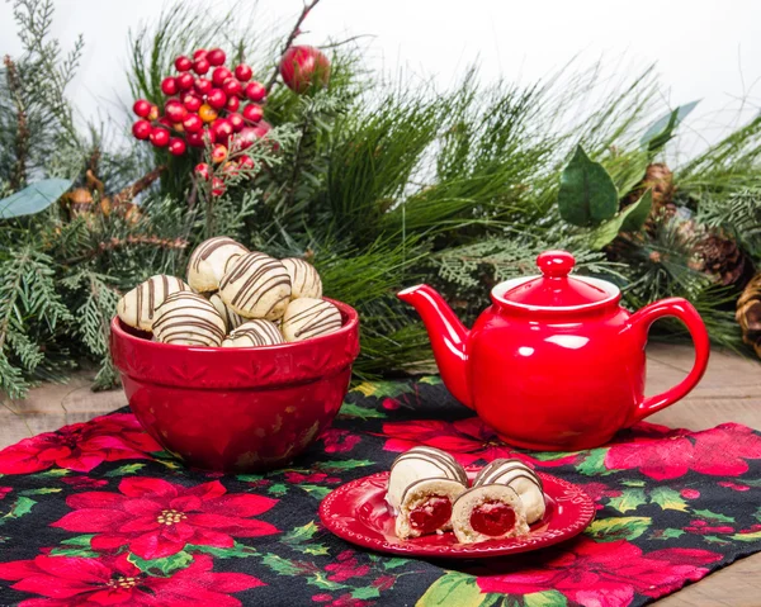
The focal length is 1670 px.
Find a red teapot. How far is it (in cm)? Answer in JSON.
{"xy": [553, 357], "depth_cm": 112.8}
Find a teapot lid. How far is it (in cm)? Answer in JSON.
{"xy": [556, 287], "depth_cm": 114.6}
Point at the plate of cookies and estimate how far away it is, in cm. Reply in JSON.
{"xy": [457, 507], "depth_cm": 97.6}
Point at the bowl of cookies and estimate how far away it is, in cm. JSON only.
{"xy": [235, 356], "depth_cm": 106.6}
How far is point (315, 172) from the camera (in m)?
1.45
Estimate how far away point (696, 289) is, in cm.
144.8
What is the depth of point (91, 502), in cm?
106.5
